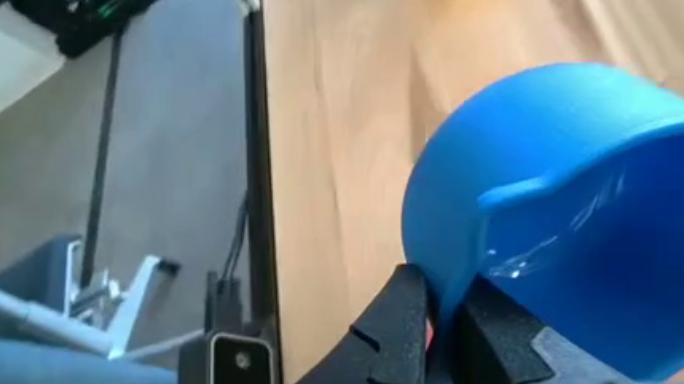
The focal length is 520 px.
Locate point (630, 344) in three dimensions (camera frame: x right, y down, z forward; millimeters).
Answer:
(73, 38, 124)

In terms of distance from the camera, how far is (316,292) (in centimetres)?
31.4

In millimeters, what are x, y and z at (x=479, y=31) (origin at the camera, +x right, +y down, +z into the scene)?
(87, -101, 320)

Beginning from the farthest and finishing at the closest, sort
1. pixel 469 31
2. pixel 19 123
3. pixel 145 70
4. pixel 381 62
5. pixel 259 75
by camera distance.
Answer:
pixel 19 123 > pixel 145 70 > pixel 259 75 > pixel 381 62 > pixel 469 31

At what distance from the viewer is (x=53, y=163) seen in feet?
7.964

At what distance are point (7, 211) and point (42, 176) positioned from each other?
0.259 metres

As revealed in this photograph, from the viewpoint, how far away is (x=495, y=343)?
0.224ft

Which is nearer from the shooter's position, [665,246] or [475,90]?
[665,246]

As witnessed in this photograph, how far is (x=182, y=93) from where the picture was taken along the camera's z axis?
6.763 ft

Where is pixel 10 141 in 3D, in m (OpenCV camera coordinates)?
(-1.692, -0.261, 2.784)

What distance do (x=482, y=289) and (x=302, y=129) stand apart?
29.6cm

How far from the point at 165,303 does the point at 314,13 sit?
55.95 inches

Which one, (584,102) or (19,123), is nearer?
(584,102)

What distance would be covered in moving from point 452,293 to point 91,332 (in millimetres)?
1252

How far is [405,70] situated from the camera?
1.119 ft

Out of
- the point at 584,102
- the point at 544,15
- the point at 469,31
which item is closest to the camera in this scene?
the point at 584,102

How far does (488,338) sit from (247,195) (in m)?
0.322

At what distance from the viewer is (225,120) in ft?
6.034

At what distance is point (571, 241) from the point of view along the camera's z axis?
14.1cm

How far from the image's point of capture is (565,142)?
0.084 meters

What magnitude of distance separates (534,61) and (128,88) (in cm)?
230.4

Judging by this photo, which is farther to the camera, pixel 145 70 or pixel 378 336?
pixel 145 70

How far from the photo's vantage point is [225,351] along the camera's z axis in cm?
27.9
